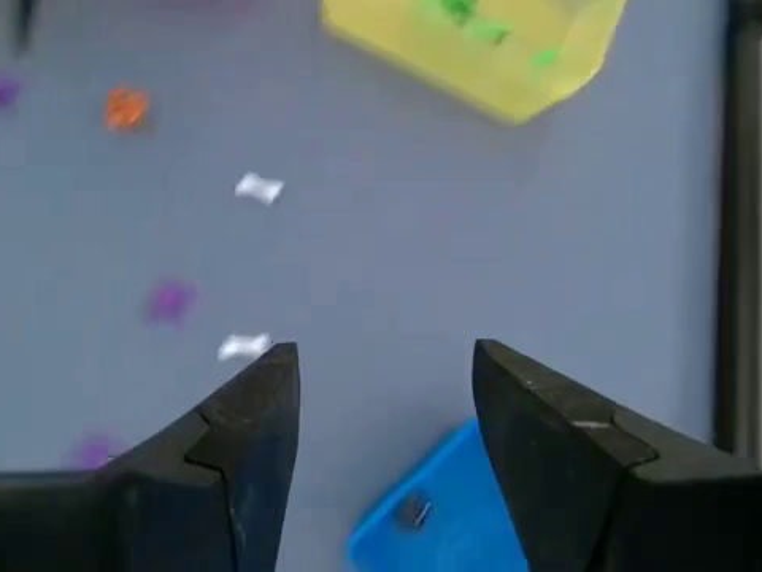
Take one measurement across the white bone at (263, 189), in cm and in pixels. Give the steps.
True span ≈ 2.7 cm
Edges: (238, 182), (278, 194)
Span in pixels = √((278 - 238)² + (194 - 182)²) = 42 px
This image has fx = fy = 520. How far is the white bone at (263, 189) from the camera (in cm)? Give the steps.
Distance from the camera = focal length · true span / span in pixels = 520 · 2.7 / 42 = 33.4 cm
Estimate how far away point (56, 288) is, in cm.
30.6
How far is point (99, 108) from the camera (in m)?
0.330
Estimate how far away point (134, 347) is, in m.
0.305
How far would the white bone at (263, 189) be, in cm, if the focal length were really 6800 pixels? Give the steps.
Distance from the camera = focal length · true span / span in pixels = 6800 · 2.7 / 42 = 437.1 cm
